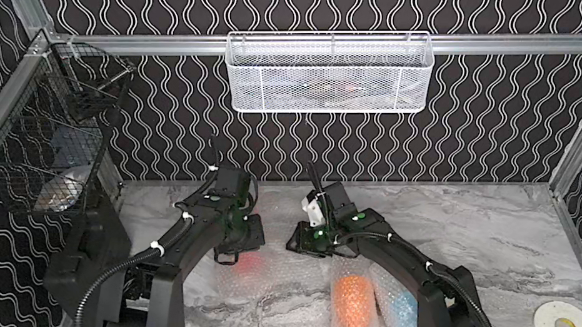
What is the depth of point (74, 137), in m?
0.924
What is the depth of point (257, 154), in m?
1.207
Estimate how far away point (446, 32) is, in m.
0.957
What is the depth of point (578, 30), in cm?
94.4
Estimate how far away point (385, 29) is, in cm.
95.6
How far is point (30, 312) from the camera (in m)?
0.919
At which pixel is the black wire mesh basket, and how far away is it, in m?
(43, 145), 0.946 m
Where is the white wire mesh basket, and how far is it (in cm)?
(329, 65), 60.5 cm
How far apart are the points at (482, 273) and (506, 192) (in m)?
0.282
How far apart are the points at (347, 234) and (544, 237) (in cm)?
57.6
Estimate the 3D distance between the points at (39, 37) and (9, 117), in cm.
22.3
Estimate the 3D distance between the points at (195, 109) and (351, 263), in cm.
52.6
